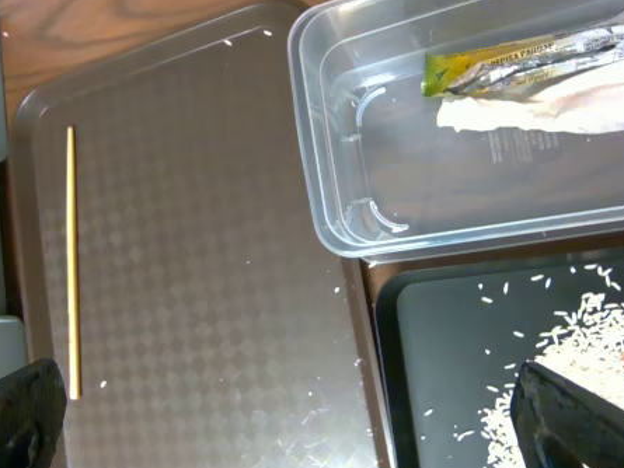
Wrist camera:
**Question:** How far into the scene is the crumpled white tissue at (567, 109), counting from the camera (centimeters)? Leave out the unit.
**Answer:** 27.6

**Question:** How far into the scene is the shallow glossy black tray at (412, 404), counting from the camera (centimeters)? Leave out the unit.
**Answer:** 31.0

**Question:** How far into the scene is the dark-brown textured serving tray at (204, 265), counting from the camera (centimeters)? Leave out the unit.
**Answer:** 35.7

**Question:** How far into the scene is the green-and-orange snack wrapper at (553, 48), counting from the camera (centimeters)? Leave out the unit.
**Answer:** 25.6

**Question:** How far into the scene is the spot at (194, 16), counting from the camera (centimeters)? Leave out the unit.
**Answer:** 37.0

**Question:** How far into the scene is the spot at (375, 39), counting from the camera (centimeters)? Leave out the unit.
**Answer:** 27.2

